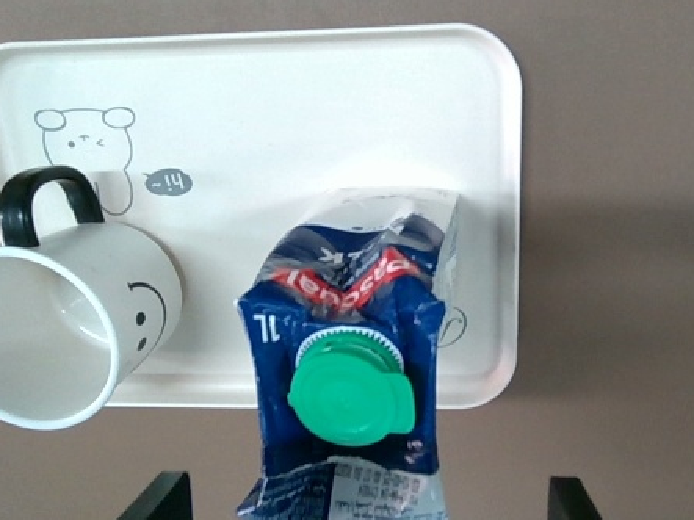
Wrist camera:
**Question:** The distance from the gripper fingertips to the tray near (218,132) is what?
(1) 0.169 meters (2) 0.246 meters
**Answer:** (2)

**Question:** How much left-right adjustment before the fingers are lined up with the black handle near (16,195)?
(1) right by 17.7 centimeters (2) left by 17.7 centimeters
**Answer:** (2)

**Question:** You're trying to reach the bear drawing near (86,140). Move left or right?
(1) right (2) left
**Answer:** (2)

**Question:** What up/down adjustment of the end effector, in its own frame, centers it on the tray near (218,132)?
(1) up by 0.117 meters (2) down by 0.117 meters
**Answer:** (1)

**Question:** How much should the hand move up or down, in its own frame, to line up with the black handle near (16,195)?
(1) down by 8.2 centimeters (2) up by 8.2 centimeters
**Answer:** (2)

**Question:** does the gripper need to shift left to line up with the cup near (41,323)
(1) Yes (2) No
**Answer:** (1)

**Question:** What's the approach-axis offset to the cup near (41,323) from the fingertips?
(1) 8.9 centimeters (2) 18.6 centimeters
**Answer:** (2)

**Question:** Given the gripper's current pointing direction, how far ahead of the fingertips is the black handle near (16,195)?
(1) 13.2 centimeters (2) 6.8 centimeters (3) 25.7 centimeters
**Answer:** (1)

